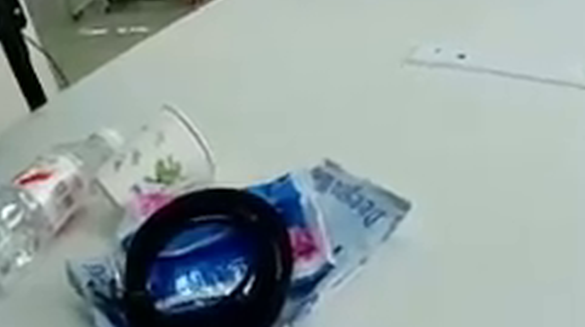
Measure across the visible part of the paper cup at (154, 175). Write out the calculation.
Real size ≈ 7.9 cm
Opposite edges: (123, 207), (197, 133)
Size in the image = √((197 − 123)² + (207 − 133)²) = 105 px
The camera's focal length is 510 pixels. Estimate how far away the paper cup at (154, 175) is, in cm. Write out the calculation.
Distance = focal length × real size ÷ size in the image = 510 × 7.9 ÷ 105 = 38.4 cm
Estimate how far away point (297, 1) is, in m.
0.816
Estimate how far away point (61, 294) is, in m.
0.362
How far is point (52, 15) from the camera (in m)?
4.423
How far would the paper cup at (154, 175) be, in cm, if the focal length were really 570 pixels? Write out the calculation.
Distance = focal length × real size ÷ size in the image = 570 × 7.9 ÷ 105 = 42.9 cm
